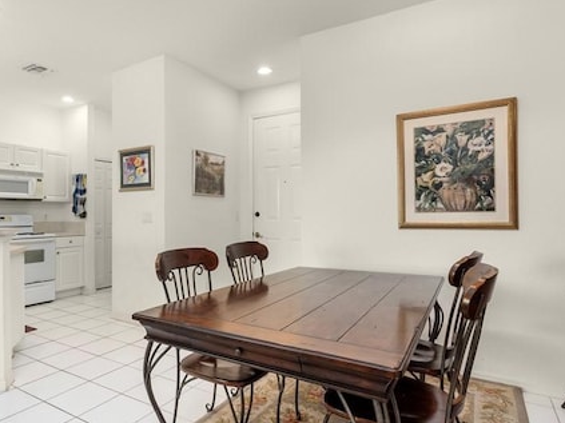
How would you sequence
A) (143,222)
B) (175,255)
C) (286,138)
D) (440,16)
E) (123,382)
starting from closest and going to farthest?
(175,255)
(123,382)
(440,16)
(143,222)
(286,138)

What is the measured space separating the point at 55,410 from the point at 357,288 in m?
1.89

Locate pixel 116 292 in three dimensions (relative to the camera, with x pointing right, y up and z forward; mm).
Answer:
(-1808, -887, 3944)

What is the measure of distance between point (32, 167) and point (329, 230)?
13.3 feet

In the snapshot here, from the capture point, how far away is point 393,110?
3.08m

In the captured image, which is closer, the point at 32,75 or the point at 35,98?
the point at 32,75

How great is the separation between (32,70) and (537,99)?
179 inches

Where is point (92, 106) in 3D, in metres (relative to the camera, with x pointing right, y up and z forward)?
(-2.72, 1.51, 5.17)

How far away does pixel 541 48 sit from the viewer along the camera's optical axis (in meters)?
2.72

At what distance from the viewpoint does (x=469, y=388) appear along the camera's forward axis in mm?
2680

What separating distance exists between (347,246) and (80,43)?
2995mm

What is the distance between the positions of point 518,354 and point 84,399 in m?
2.83

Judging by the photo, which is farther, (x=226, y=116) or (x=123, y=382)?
(x=226, y=116)

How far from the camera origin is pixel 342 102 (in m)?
3.24

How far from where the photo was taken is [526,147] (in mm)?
2734

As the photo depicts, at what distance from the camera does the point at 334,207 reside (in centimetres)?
325

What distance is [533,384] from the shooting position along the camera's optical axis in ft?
8.93

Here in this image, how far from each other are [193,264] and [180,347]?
72cm

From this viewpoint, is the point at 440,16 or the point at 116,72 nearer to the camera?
the point at 440,16

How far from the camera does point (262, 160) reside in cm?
464

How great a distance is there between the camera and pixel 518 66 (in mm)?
2762

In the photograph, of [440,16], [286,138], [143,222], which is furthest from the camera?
[286,138]

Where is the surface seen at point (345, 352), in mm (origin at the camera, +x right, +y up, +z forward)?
(172, -407, 1129)
